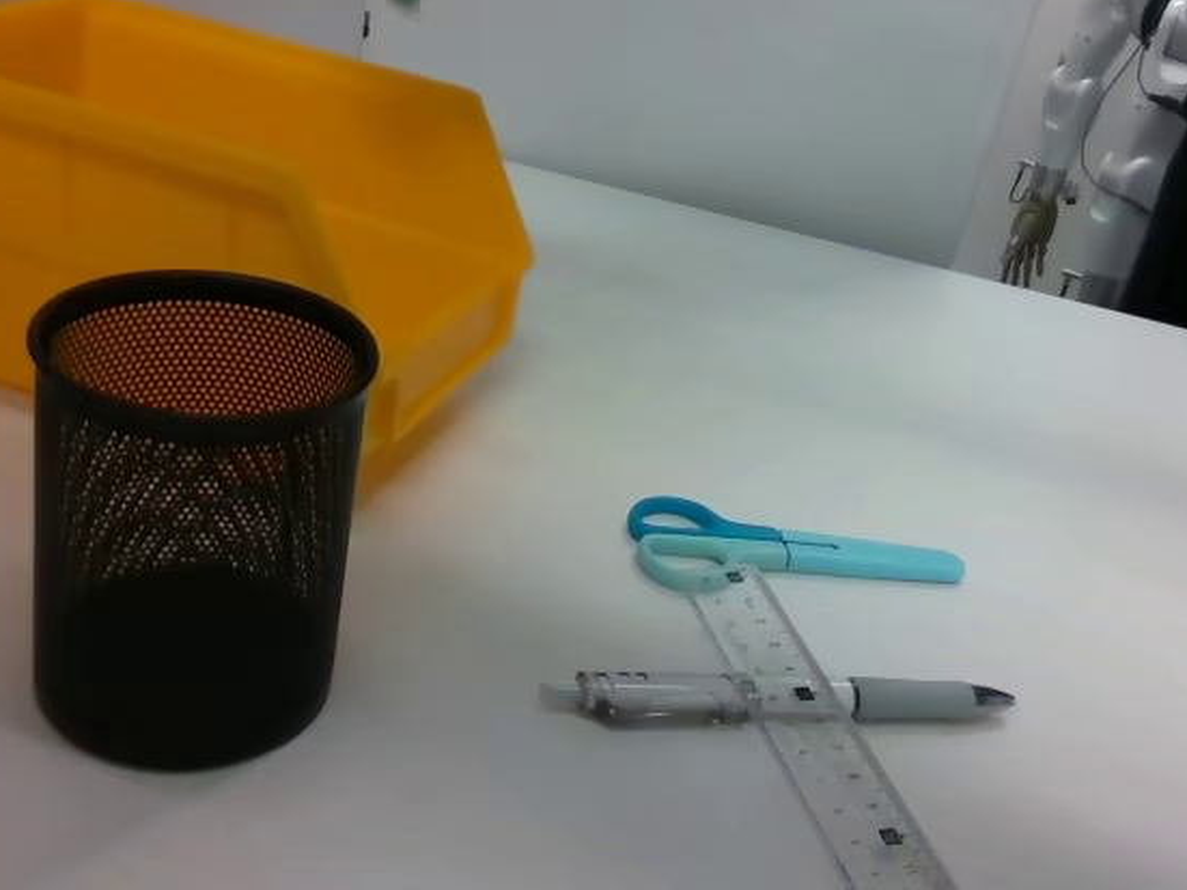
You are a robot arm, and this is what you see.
Tell me the width of the pen holder in the real world. 7.5 centimetres
What's the distance from my viewpoint to the pen holder? 36.7 centimetres
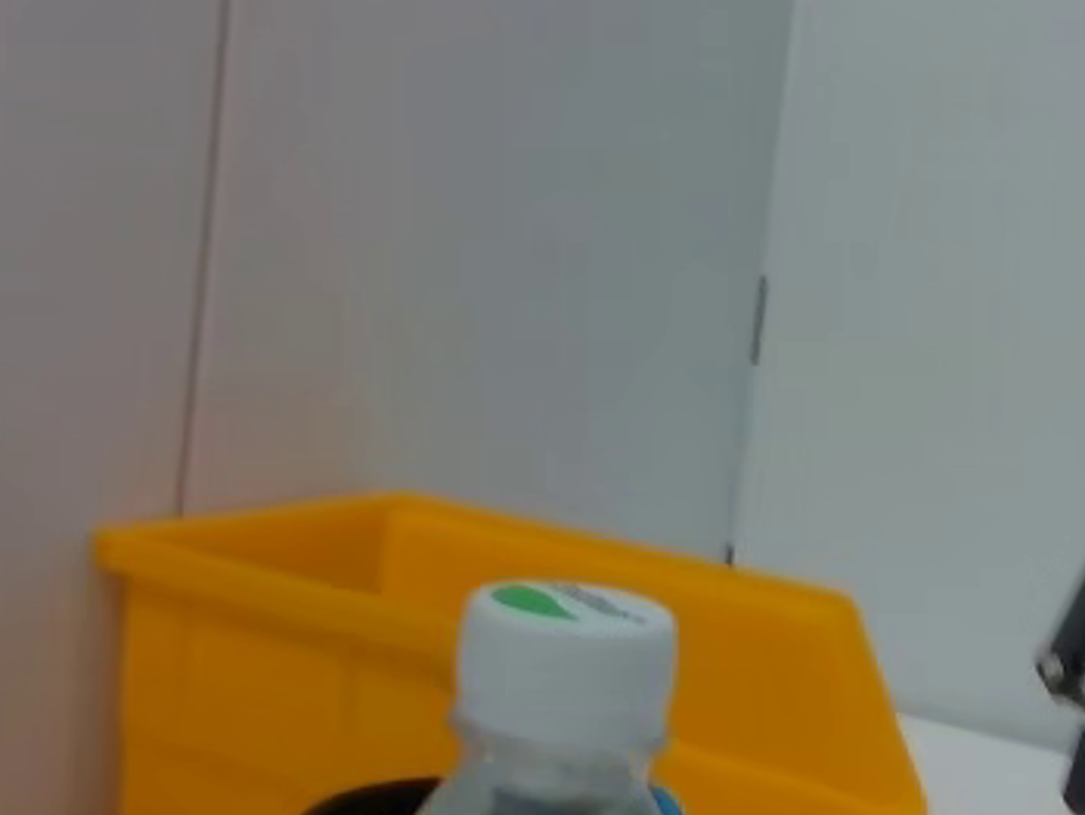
Tell me the width of the bottle cap in the real world. 3.1 centimetres
What's the distance from my viewpoint to the yellow bin? 52.2 centimetres
